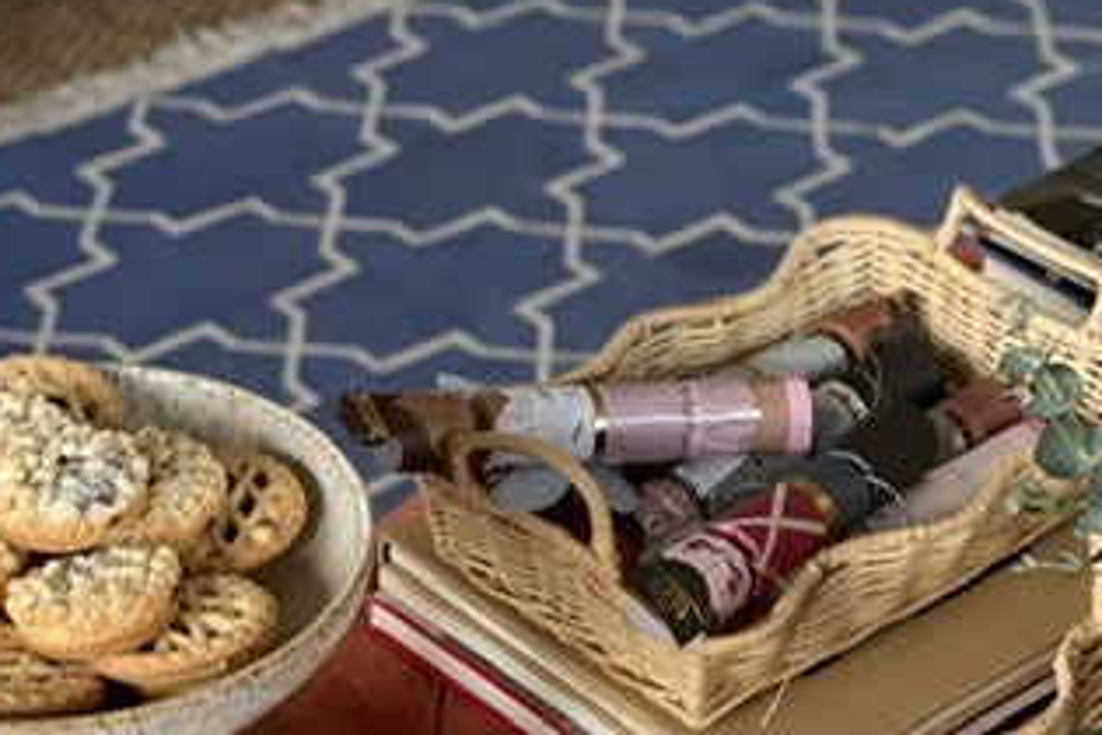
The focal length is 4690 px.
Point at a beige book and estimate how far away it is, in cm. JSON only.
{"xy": [778, 722], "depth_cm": 181.9}
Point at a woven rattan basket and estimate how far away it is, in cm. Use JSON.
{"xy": [841, 568], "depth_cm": 182.1}
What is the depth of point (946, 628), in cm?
188.2
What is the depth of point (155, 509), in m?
1.612
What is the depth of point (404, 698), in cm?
190.3
